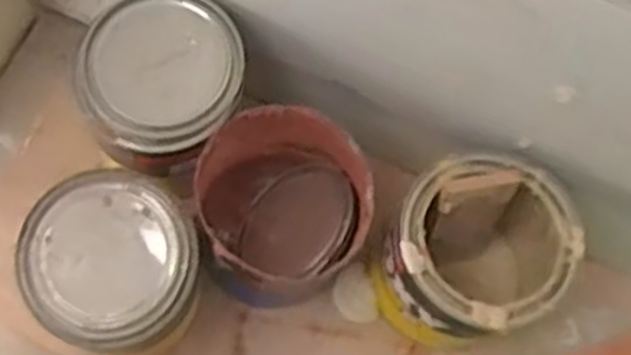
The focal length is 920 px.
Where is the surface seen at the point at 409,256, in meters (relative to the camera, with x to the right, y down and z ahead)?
(0.053, 0.046, 0.549)

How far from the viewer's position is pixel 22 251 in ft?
1.716

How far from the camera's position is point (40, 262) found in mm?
523

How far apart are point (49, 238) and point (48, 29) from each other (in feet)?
0.781

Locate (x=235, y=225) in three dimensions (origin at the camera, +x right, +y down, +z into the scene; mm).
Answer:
(-56, 34, 646)

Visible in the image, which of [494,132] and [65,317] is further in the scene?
[494,132]

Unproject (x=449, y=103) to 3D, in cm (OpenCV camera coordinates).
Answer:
(8.1, -4.5, 57.4)

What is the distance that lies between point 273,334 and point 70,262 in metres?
0.178

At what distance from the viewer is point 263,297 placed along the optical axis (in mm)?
621

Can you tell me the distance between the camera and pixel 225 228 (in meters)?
0.644

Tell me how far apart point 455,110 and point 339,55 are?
79 mm

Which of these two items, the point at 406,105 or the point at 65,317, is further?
the point at 406,105

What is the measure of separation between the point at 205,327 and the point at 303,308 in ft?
0.229

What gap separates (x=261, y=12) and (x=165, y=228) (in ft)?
0.488

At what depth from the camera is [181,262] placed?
20.97 inches

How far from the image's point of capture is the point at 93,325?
1.693 feet

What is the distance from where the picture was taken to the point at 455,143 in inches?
23.85

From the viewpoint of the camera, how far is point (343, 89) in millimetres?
601

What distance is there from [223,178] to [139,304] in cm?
16.2

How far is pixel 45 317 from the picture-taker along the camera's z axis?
517mm
